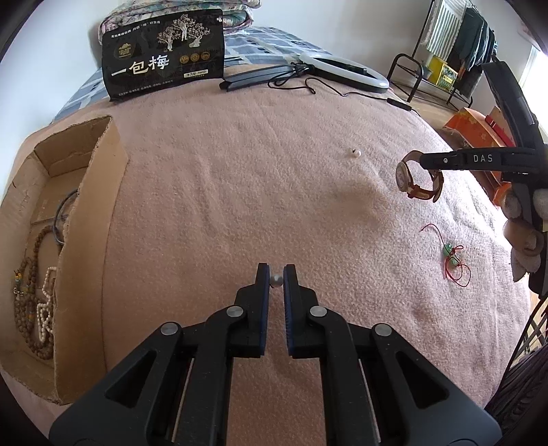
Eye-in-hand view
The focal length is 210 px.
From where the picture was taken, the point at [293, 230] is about 178 millimetres away.
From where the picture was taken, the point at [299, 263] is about 162 millimetres away.
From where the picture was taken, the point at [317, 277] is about 157 millimetres away.
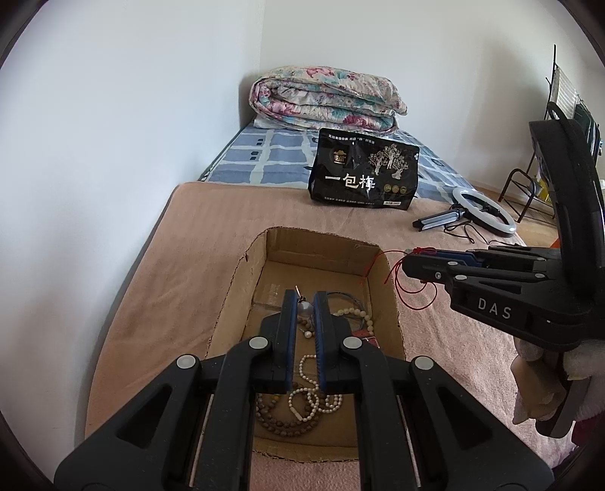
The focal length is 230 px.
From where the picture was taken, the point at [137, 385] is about 169 millimetres away.
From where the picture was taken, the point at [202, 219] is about 402 millimetres away.
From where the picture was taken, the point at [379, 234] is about 432 millimetres away.
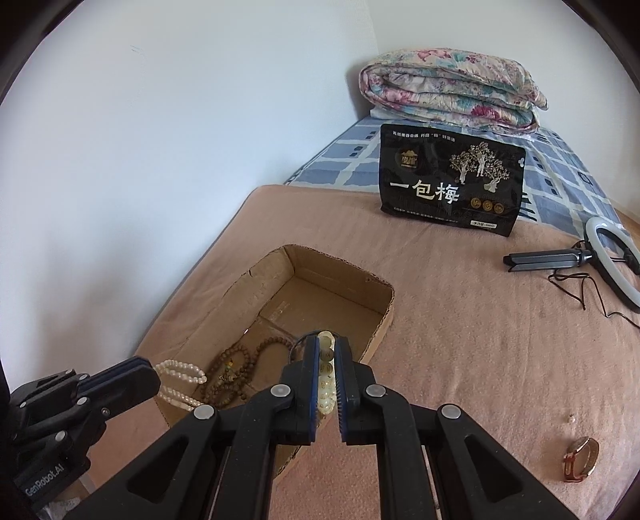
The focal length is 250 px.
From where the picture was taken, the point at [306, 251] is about 307 millimetres away.
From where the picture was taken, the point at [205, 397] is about 256 millimetres away.
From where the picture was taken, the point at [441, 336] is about 259 millimetres away.
